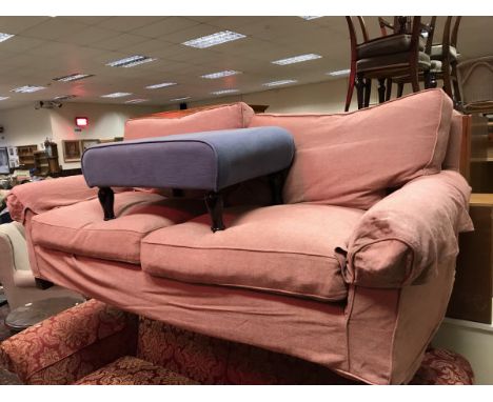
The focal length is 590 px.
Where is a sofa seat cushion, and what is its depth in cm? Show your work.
Position in the image: (257, 250)
Opposite edges: (141, 253), (346, 242)
Apparent size = √((346 - 141)² + (253 - 242)²) = 205 px
Actual size ≈ 65.4 cm
Distance = focal length · actual size / apparent size = 590 · 65.4 / 205 = 188.2 cm
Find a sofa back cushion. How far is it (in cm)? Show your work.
Position in the image: (363, 148)
Opposite edges: (292, 167), (450, 123)
Apparent size = √((450 - 292)² + (167 - 123)²) = 164 px
Actual size ≈ 63.0 cm
Distance = focal length · actual size / apparent size = 590 · 63.0 / 164 = 226.6 cm
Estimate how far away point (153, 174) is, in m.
2.178
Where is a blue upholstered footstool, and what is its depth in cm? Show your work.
Position in the image: (192, 164)
Opposite edges: (82, 171), (293, 156)
Apparent size = √((293 - 82)² + (171 - 156)²) = 212 px
Actual size ≈ 77.1 cm
Distance = focal length · actual size / apparent size = 590 · 77.1 / 212 = 214.6 cm
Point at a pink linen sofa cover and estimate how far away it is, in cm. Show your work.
Position in the image: (280, 316)
Opposite edges: (37, 275), (448, 297)
Apparent size = √((448 - 37)² + (297 - 275)²) = 412 px
Actual size ≈ 126.2 cm
Distance = focal length · actual size / apparent size = 590 · 126.2 / 412 = 180.7 cm
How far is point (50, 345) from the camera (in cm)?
245.9
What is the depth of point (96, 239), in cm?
229.5
